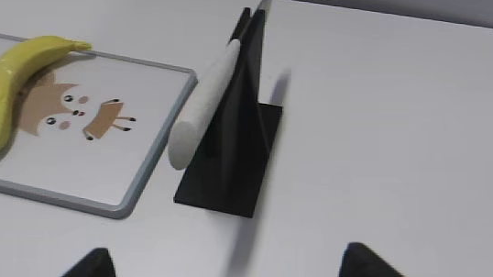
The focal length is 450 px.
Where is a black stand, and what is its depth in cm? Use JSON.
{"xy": [224, 176], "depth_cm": 39.1}
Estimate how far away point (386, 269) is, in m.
0.103
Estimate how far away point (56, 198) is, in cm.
42.1
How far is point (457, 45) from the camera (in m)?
0.587
